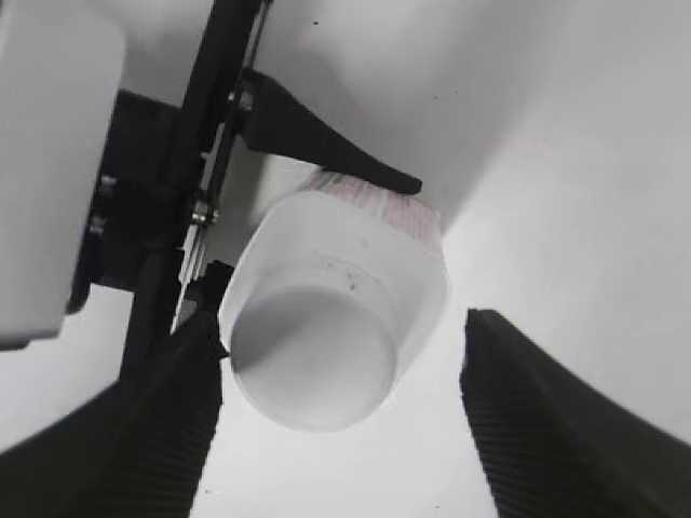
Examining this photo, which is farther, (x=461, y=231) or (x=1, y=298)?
(x=461, y=231)

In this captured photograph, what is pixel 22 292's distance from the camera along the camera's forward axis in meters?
0.108

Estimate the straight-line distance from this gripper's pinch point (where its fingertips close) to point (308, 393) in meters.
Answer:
0.013

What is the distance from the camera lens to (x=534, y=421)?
0.083 meters

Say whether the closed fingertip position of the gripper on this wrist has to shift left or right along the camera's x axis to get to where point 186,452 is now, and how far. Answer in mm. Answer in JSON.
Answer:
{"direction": "left", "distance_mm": 29}

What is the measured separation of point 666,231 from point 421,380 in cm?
12.6

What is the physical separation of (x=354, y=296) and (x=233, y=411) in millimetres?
190

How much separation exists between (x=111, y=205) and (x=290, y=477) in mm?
198

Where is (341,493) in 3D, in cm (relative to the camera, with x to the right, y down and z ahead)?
(-0.3, 13.7, 28.6)

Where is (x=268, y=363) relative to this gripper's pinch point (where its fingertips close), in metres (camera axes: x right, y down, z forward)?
(-0.017, 0.003, 0.002)

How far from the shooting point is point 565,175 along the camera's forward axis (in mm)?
221

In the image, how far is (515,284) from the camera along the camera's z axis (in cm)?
23.7

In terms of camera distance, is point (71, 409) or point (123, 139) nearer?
point (123, 139)

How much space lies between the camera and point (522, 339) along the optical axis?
10.2 centimetres

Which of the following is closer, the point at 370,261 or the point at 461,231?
the point at 370,261

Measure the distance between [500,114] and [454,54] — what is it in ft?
0.102

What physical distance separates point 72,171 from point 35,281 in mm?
24

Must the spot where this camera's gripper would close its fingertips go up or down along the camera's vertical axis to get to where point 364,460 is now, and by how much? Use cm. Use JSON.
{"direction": "down", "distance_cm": 9.0}

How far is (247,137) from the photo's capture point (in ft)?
0.558

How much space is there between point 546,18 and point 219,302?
0.538 feet

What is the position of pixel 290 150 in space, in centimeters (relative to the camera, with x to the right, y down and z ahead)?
(-1.9, -3.0, 17.7)

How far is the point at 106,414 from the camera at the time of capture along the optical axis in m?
0.079

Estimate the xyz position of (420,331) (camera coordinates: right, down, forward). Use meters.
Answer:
(0.020, 0.025, 0.143)

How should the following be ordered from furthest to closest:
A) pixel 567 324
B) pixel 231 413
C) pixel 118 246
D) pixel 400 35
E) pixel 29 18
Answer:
1. pixel 231 413
2. pixel 567 324
3. pixel 400 35
4. pixel 118 246
5. pixel 29 18

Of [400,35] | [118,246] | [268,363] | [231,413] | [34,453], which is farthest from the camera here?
[231,413]

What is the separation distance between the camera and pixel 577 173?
0.220m

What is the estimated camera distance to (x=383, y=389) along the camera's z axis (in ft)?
0.404
